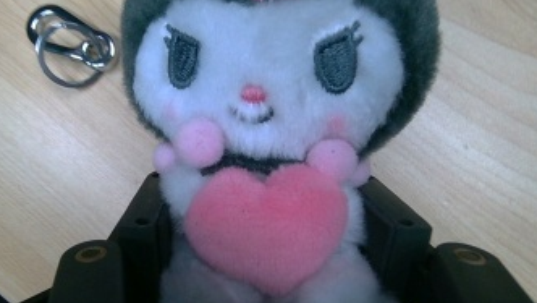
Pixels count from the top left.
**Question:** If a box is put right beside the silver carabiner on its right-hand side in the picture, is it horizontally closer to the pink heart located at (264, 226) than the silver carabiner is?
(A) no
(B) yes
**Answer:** B

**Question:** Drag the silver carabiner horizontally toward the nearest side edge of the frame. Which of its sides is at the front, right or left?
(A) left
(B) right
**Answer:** A

